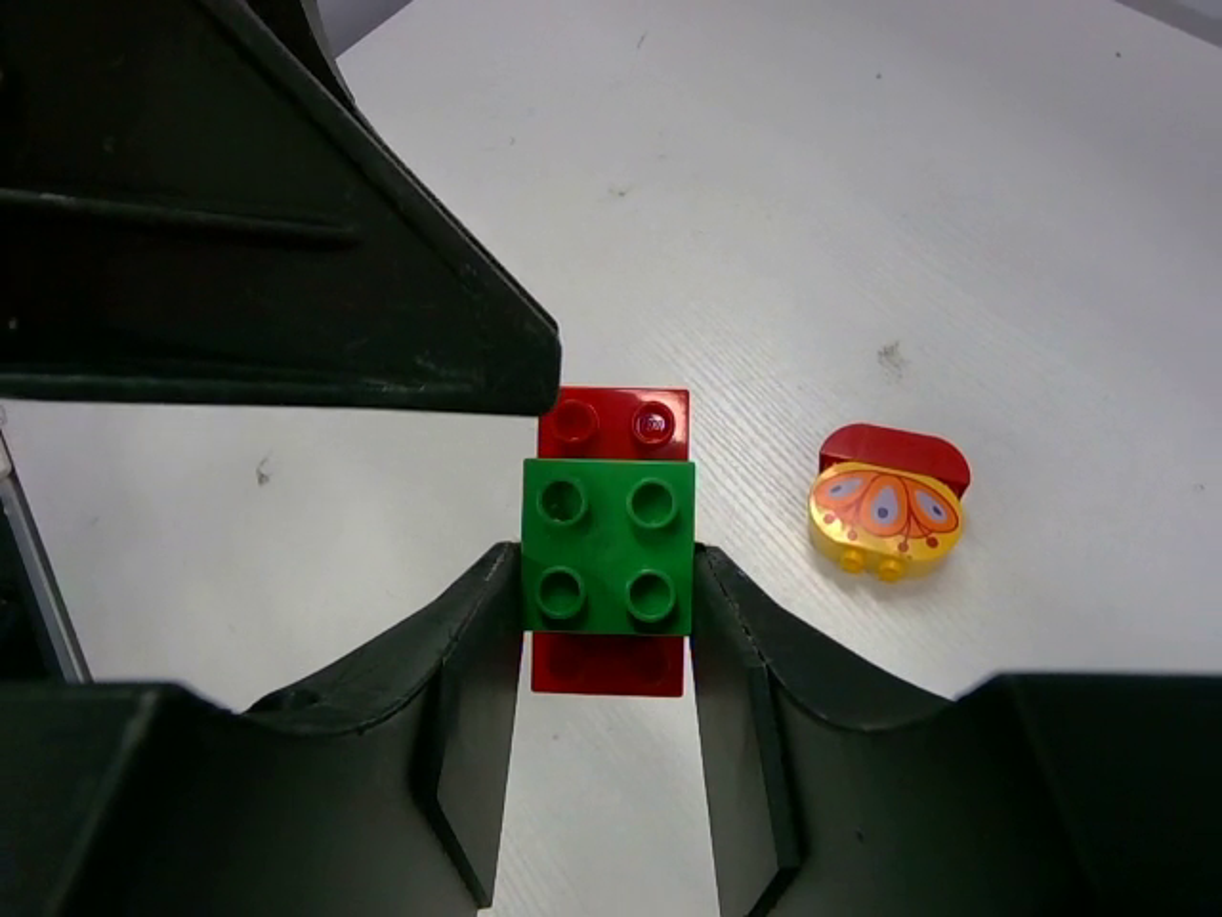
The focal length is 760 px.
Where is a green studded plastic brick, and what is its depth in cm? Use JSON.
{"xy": [608, 526], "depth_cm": 13.5}
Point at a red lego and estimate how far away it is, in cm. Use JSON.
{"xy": [621, 425], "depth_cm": 15.3}
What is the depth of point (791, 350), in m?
0.390
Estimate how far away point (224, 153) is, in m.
0.098
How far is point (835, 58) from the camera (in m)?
0.462
